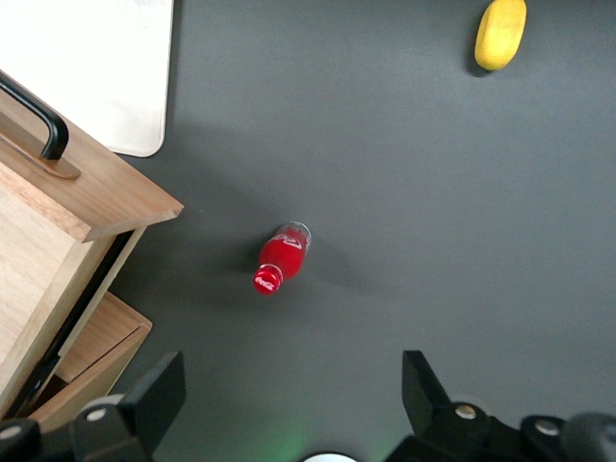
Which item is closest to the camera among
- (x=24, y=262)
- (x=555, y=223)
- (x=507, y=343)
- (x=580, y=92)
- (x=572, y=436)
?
(x=572, y=436)

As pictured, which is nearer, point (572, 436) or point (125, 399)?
point (572, 436)

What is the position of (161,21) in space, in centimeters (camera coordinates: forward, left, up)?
(50.7, 20.9, 29.0)

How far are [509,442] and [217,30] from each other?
0.558 metres

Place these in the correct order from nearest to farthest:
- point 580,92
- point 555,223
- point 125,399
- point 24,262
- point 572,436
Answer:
point 572,436
point 125,399
point 24,262
point 580,92
point 555,223

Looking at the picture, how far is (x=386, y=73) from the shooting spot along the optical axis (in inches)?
19.63

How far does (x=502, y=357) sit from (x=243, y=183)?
48.6cm

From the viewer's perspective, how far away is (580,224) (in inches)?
20.57

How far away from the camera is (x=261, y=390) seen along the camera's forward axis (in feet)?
2.081

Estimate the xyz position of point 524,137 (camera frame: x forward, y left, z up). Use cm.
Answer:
(50.2, -28.8, 12.9)

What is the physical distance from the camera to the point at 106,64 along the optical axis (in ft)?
1.732

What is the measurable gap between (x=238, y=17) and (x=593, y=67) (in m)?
0.471

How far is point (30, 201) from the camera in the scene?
25.3 centimetres

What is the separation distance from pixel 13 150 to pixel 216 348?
44.0 centimetres

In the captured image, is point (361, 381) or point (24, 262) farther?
point (361, 381)

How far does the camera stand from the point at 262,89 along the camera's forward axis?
51.8cm

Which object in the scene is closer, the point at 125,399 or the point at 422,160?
the point at 125,399

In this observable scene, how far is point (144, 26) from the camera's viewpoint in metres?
0.511

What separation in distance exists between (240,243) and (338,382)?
284mm

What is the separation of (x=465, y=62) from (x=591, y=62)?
6.21 inches

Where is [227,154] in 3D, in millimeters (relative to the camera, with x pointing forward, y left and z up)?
(544, 125, 113)

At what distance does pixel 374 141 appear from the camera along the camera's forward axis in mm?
521

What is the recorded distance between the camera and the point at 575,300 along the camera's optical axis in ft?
1.801
